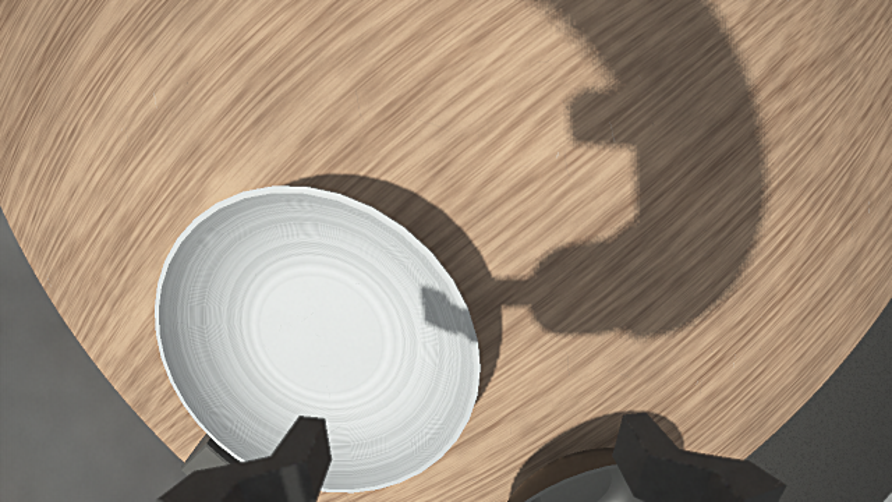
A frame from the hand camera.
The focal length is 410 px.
[request] Tell me whether the hand should shift up or down, as the wrist camera sees it, to point at the spot at (x=91, y=16). Tell me briefly.
[reply] Up, in the image.
[request] Shift needed to aim at the spot at (x=43, y=60), excluding any forward motion in millimetres? Answer in a sentence.
[reply] Move 326 mm left and 190 mm up to align with the spot at (x=43, y=60).
[request] The bowl at pixel (x=317, y=333) sideways from the fingers: how far in millimetres? Tell me briefly.
[reply] 86 mm left or so.
[request] Quick one: lateral offset from the jaws to the spot at (x=377, y=391) in millimetres? Answer in a sentence.
[reply] I'd say 52 mm left.
